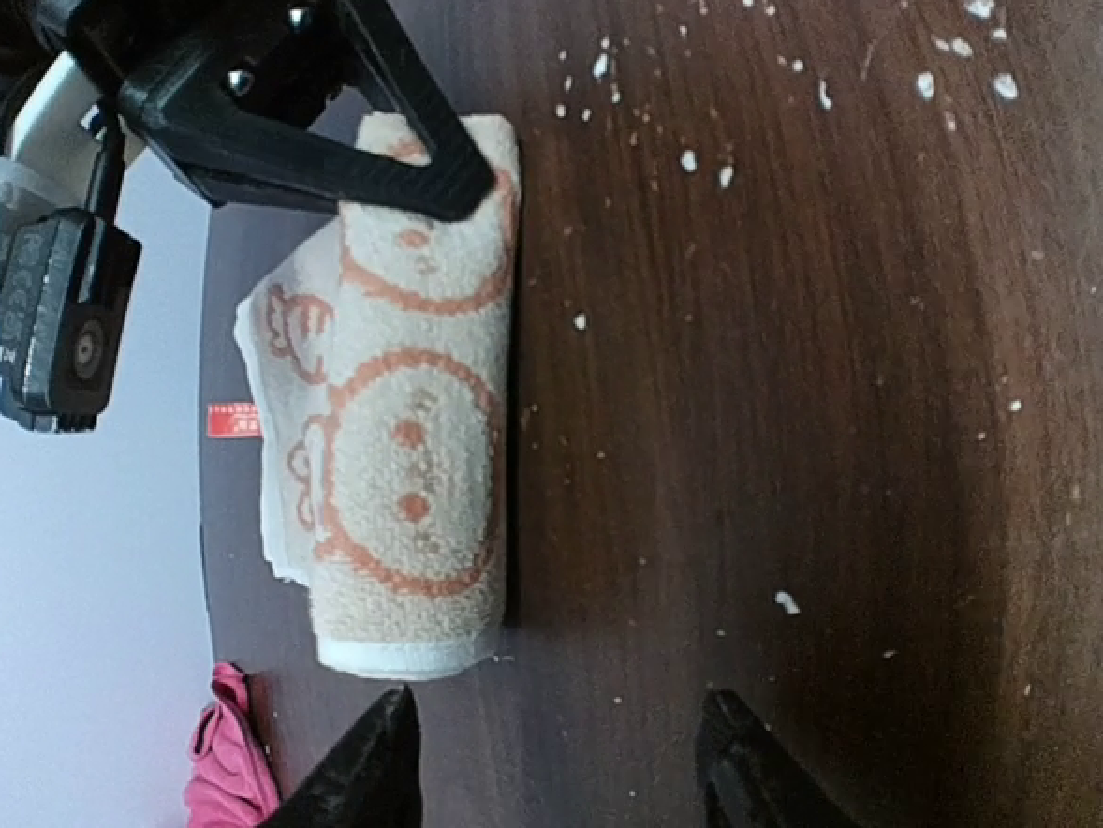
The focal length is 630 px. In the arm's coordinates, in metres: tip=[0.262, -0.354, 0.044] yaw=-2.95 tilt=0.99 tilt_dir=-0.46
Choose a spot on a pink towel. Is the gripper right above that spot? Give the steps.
Pink towel: pixel (231, 791)
Where the gripper would land: (677, 682)
Gap right in the picture: about -0.379 m
Gap up in the picture: about -0.210 m
Picture right, in the arm's axes = (cos(yaw), sin(yaw)) = (cos(-2.95), sin(-2.95)) = (-0.982, -0.190)
Picture up, in the arm's axes = (-sin(yaw), cos(yaw)) = (0.190, -0.982)
Move = gap right * picture right + gap up * picture up = -0.379 * (-0.982, -0.190) + (-0.210) * (0.190, -0.982) = (0.332, 0.278) m
Goal = tip + move = (0.262, -0.354) + (0.332, 0.278) = (0.594, -0.076) m
Distance to move = sqrt(0.332^2 + 0.278^2) = 0.433 m
Lined up (within 0.02 m)? 0.433 >= 0.02, so no
